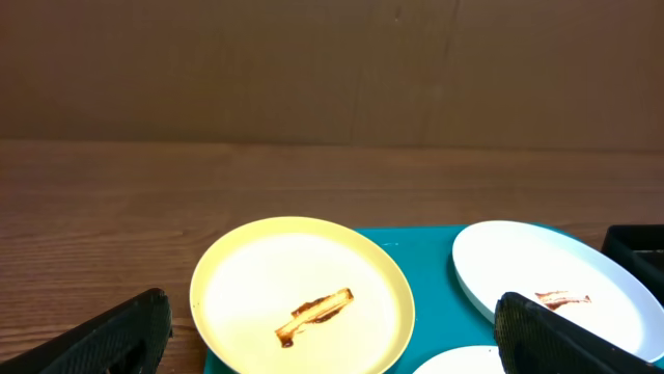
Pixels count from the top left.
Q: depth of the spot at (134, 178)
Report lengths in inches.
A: 18.5 in
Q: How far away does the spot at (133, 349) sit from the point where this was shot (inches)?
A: 3.1 in
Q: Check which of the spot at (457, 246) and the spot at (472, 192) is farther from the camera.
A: The spot at (472, 192)
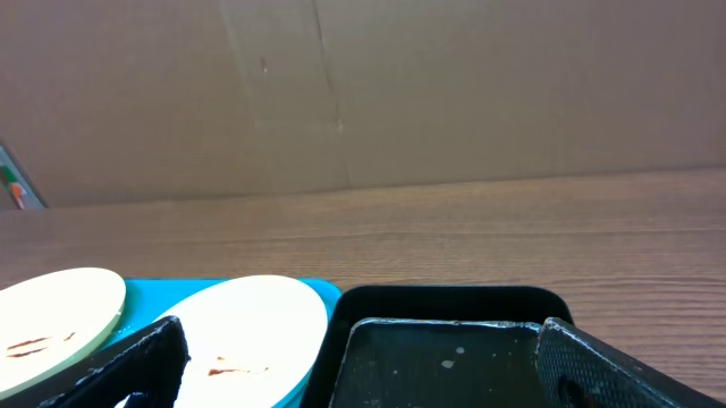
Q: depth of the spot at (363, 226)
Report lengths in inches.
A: 21.1 in
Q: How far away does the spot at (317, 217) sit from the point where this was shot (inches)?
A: 23.1 in
